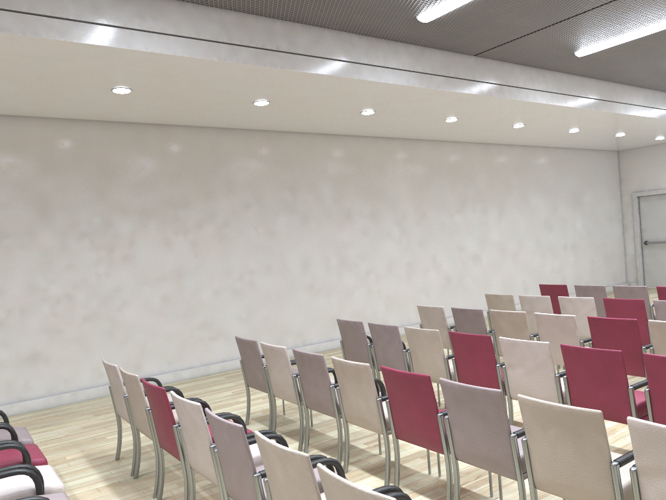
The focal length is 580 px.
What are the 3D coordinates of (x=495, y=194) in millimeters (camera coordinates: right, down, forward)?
(3347, -1158, 11898)

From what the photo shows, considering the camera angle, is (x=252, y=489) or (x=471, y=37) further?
(x=471, y=37)

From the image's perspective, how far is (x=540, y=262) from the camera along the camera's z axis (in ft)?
41.7

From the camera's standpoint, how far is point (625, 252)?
48.5ft

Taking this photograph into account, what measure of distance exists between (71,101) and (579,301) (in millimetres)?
6165

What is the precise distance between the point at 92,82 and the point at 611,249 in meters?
12.9

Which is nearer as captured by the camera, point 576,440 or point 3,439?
point 576,440

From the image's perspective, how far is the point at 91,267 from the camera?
7300 mm

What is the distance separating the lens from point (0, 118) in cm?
677

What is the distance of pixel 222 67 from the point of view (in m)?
5.60

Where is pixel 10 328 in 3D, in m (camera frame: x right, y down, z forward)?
(-3.78, 0.91, 6.76)

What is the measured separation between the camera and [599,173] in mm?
14217

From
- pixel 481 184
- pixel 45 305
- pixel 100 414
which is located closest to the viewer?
pixel 100 414

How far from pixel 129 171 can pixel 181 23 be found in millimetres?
2923

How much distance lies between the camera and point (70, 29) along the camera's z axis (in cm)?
466

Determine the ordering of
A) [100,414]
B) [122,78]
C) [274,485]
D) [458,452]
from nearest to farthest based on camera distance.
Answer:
[274,485]
[458,452]
[122,78]
[100,414]

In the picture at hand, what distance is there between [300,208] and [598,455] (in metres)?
6.91

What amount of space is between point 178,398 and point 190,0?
3.64 m

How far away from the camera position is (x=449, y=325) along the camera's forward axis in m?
10.9

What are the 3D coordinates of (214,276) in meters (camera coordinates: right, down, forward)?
(-1.70, 0.37, 8.26)

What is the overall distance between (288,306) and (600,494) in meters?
6.58

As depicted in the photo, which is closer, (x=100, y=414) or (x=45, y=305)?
(x=100, y=414)

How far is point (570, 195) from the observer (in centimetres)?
1346
